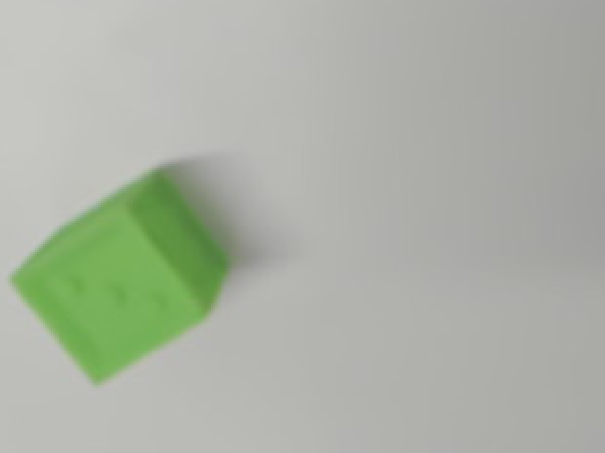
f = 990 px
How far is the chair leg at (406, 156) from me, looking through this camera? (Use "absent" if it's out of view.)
absent

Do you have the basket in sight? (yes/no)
no

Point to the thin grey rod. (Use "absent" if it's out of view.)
absent

Is there a white tabletop in view? (yes/no)
yes

How far does the camera sit from the surface at (289, 360)?
Relative to the camera, the surface at (289, 360) sits at a depth of 0.436 m.

